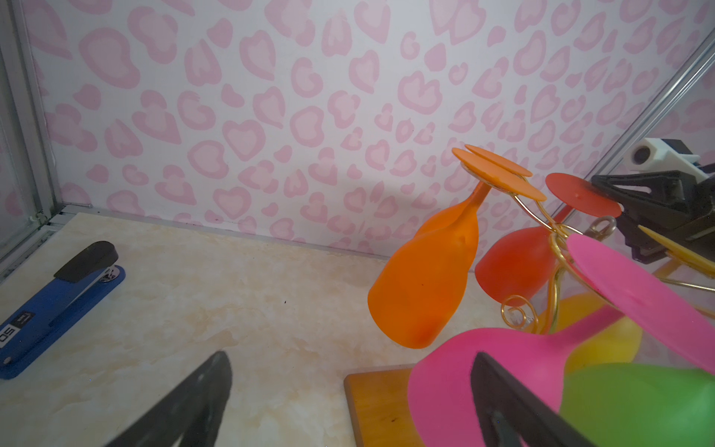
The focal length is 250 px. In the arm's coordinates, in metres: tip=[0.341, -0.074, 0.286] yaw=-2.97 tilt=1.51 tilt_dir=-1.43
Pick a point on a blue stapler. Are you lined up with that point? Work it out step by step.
Blue stapler: at (90, 275)
Going straight down, the gripper lands: below the picture
Gap right in the picture ~ -0.257 m
Gap up in the picture ~ 0.193 m
Picture right, in the arm's axes = (cos(yaw), sin(yaw)) = (cos(-2.97), sin(-2.97)) = (-0.985, -0.171)
Picture up, in the arm's axes = (-sin(yaw), cos(yaw)) = (0.171, -0.985)
Move = gap right * picture right + gap up * picture up = -0.257 * (-0.985, -0.171) + 0.193 * (0.171, -0.985) = (0.286, -0.146) m
Goal = tip + move = (0.341, -0.074) + (0.286, -0.146) = (0.627, -0.220) m
Length of the move = sqrt(0.286**2 + (-0.146)**2) = 0.321 m
Lined up (within 0.02 m)? 0.321 >= 0.02, so no
